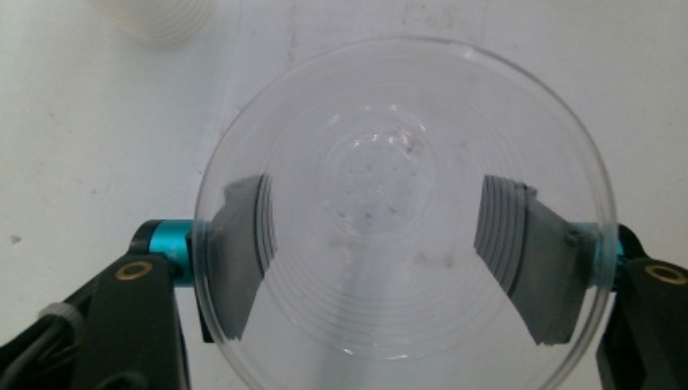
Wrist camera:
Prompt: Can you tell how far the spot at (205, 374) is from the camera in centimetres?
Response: around 20.3 centimeters

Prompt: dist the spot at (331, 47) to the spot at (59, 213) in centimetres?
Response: around 20.3 centimeters

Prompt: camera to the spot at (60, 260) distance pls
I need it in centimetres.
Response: around 21.7 centimeters

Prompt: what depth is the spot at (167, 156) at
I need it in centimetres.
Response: around 22.2 centimeters

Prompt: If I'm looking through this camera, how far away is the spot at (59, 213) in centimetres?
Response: around 22.1 centimeters

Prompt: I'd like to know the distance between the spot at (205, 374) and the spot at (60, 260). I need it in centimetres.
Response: around 11.6 centimeters

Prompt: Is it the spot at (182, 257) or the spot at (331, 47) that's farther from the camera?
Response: the spot at (331, 47)

